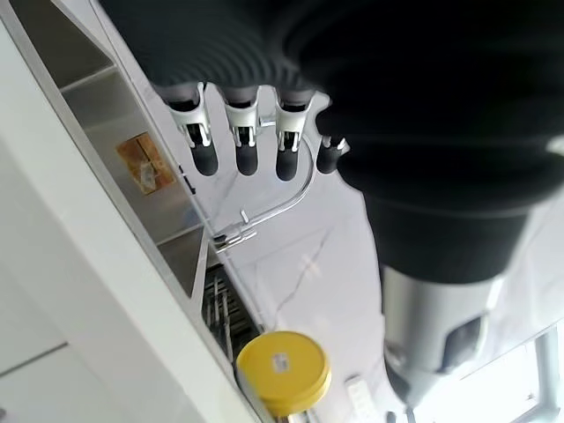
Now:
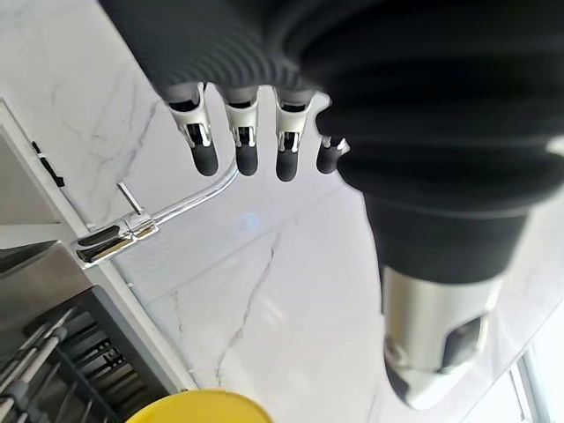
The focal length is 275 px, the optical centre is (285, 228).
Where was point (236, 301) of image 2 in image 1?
[292, 274]
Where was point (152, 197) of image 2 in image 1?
[245, 202]
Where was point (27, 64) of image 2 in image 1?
hidden
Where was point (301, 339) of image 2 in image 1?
[334, 305]
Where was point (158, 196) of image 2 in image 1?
[249, 201]
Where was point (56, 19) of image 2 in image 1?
hidden
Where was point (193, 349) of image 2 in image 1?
[262, 301]
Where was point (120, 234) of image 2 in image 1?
[236, 236]
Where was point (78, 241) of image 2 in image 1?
[216, 240]
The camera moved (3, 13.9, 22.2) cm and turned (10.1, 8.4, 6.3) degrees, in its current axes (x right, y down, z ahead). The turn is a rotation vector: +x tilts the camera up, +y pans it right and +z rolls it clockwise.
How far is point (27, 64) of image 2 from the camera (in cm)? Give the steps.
In image 1: hidden, so can't triangulate
Depth by eye ≈ 44.9 cm
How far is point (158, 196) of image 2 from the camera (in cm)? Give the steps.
In image 1: (249, 201)
Lens distortion: small
With the camera's turn undone = (249, 201) rotated by (-10.1, -8.4, -6.3) degrees = (207, 256)
Shift in y = 256 - 196 = 60 px
Pixels from centre = 256 - 228 = 28 px
Depth = (focal length · move down - pixels from centre · move ahead) / shift = (275 · 13.9 - 28 · 22.2) / 60 = (3822.5 - 621.6) / 60 = 3200.9 / 60 = 53.3 cm
